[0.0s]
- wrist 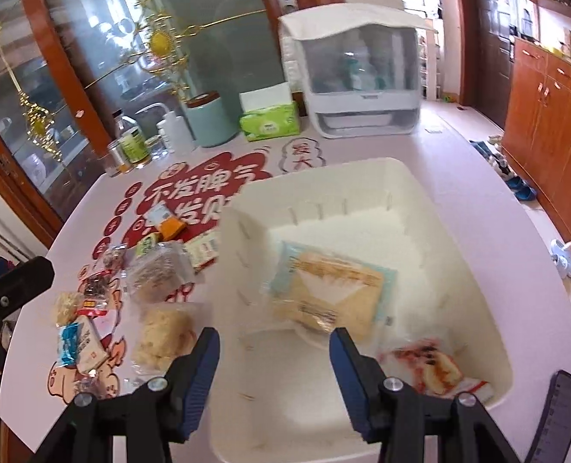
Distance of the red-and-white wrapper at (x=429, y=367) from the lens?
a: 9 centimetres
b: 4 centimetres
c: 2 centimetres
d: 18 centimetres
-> d
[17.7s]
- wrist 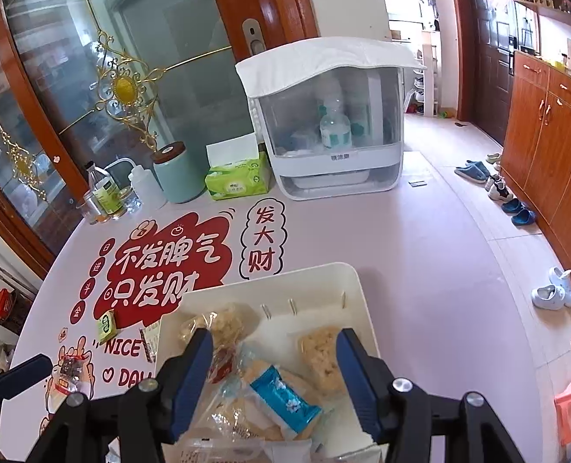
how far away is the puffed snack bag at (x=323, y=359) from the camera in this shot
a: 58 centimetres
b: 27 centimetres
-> b
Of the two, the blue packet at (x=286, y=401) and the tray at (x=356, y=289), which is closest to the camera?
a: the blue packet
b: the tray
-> a
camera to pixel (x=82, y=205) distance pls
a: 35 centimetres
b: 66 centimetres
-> b
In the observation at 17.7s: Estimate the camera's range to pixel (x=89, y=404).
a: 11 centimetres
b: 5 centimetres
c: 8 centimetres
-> b
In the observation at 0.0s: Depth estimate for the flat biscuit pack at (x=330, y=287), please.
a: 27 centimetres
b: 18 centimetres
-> a
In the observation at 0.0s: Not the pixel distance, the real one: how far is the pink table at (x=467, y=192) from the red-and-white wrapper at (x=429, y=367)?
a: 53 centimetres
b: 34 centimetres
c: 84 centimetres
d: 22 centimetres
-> b
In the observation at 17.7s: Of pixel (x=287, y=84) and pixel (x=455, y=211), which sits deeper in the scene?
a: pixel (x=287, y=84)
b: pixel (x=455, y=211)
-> b
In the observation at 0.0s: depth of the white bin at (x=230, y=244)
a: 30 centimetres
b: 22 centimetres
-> a
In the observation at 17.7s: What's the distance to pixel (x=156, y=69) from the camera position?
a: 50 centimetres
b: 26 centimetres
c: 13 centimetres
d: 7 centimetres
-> a
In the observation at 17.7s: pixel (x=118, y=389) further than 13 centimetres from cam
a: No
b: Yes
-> b
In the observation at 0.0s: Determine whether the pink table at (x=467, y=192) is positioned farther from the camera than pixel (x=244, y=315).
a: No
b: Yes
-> b
